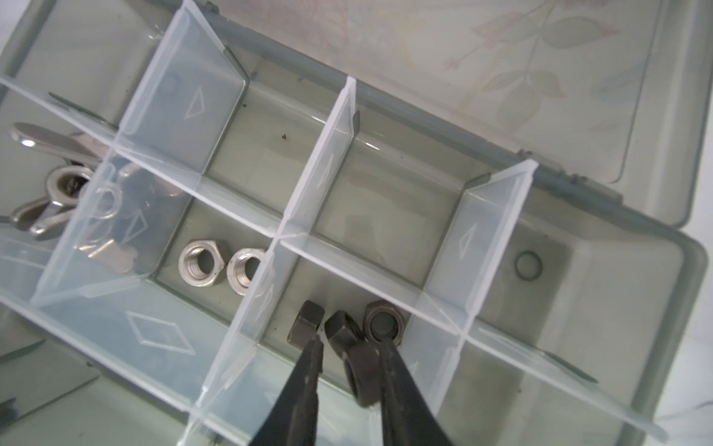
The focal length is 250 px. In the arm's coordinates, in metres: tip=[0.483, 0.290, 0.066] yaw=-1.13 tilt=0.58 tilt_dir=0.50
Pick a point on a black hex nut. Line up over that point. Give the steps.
Black hex nut: pixel (367, 356)
Going straight down, the gripper lands at: (347, 328)
Gap right in the picture ≈ 0.010 m
Gap up in the picture ≈ -0.009 m
Picture right, in the arm's axes = (cos(yaw), sin(yaw)) = (cos(-1.13), sin(-1.13)) = (0.427, -0.904)
Picture up, in the arm's axes = (-sin(yaw), cos(yaw)) = (0.904, 0.427)
Move = gap right × picture right + gap up × picture up = 0.010 × (0.427, -0.904) + (-0.009) × (0.904, 0.427) = (-0.004, -0.013) m
Goal = tip + move = (0.483, 0.290) + (-0.004, -0.013) = (0.479, 0.277) m
Length of the move = √((-0.004)² + (-0.013)²) = 0.014 m
Lined up before moving (within 0.02 m)? 0.014 < 0.02, so yes
